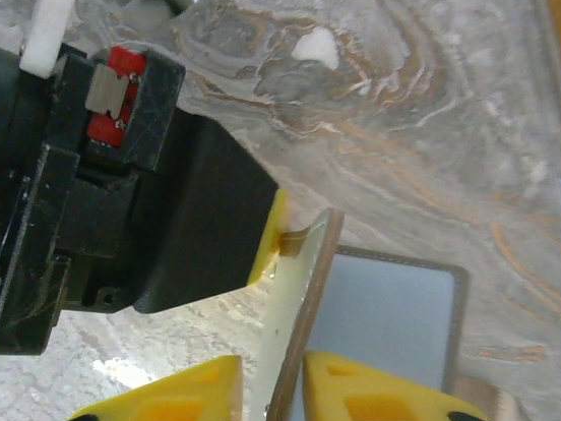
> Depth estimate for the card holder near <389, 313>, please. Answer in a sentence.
It's about 160 mm away.
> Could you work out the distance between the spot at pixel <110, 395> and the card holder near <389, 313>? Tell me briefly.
~127 mm
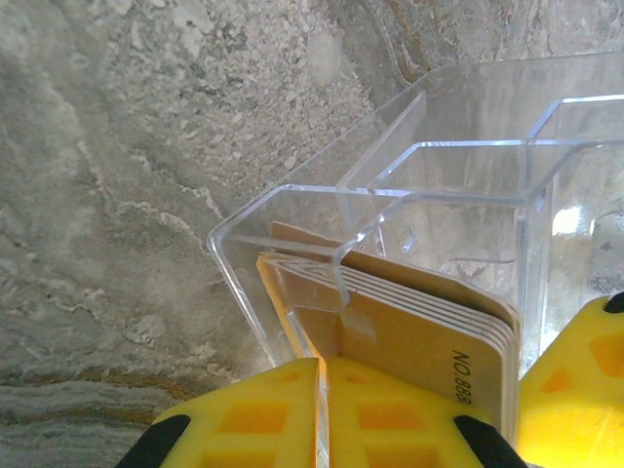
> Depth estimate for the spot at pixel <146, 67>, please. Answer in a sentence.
It's about 65 mm away.
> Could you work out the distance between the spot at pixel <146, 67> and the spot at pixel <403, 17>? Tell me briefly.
~81 mm
